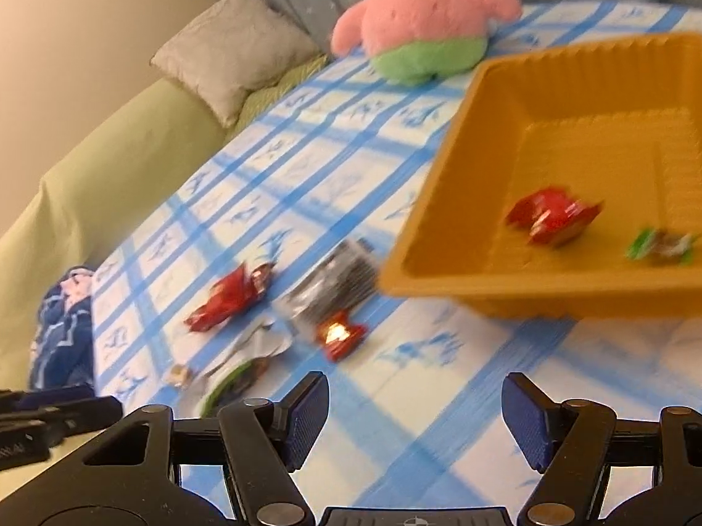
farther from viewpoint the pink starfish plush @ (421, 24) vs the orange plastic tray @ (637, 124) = the pink starfish plush
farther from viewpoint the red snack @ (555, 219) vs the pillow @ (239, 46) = the pillow
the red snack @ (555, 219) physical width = 4 centimetres
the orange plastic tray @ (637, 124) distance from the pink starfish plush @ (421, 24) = 29 centimetres
